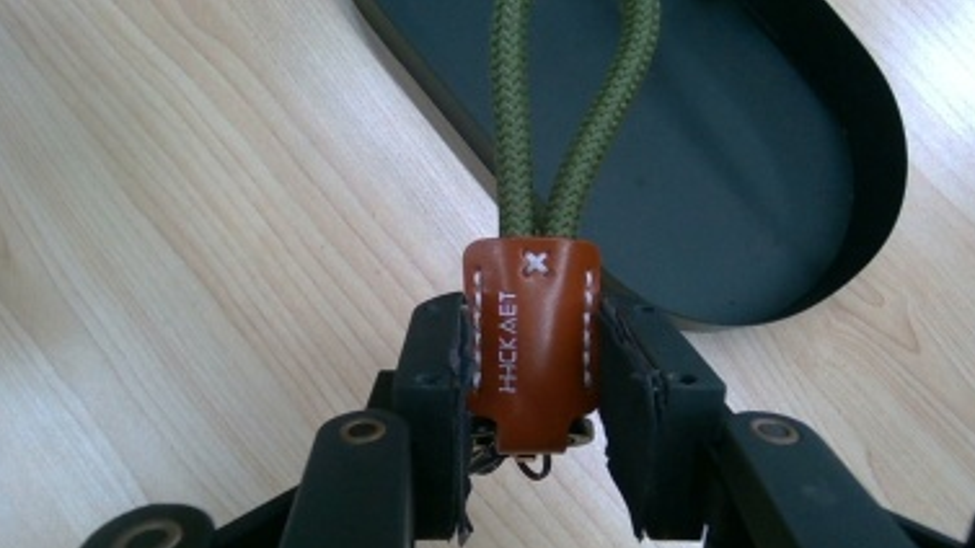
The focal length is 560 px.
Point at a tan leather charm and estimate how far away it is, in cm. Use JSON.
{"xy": [528, 275], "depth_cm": 8.4}
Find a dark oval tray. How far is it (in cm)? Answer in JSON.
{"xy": [743, 210], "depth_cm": 25.1}
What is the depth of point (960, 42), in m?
0.272
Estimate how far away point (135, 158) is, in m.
0.244
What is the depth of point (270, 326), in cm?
23.5
